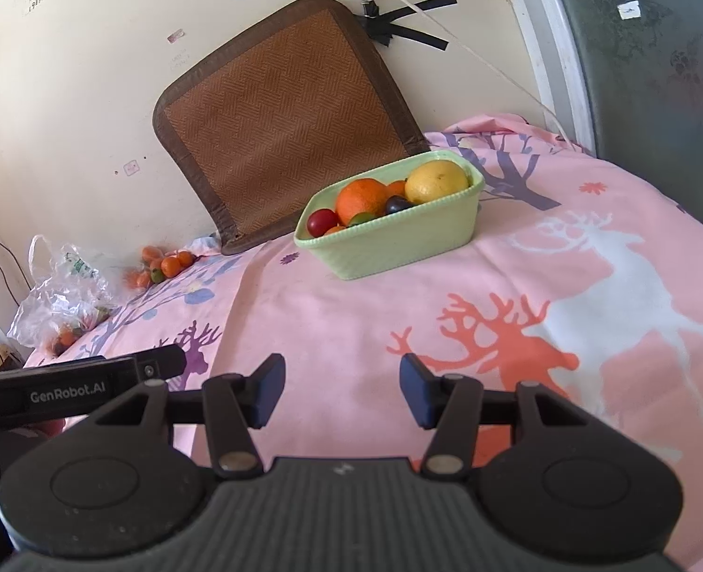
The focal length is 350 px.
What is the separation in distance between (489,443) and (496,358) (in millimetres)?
64

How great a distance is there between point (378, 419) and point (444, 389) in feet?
0.336

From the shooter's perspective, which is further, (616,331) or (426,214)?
(426,214)

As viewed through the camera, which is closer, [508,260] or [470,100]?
[508,260]

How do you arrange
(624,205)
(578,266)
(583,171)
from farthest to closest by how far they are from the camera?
(583,171)
(624,205)
(578,266)

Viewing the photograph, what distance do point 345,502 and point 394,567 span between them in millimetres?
15

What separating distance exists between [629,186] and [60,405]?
1.518 ft

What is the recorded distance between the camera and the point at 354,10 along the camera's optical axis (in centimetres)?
42.4

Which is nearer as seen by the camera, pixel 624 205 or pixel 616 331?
pixel 616 331

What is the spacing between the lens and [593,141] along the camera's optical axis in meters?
0.418

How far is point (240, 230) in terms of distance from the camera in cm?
59.7

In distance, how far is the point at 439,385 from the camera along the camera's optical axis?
0.097 meters

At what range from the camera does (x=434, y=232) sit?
278 mm

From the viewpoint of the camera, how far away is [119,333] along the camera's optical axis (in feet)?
1.412

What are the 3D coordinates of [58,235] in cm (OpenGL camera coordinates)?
(-68.5, 11.5, -60.1)

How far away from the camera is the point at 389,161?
0.543 meters

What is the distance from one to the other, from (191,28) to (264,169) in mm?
292

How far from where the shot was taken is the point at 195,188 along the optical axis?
0.570m

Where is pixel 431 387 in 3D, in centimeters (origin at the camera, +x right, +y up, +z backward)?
(2.3, -2.9, -9.7)

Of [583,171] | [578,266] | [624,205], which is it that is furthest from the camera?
[583,171]

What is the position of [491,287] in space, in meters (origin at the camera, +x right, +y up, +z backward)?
(0.099, -0.001, -0.235)

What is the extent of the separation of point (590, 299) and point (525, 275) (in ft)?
0.176

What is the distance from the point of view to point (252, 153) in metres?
0.536
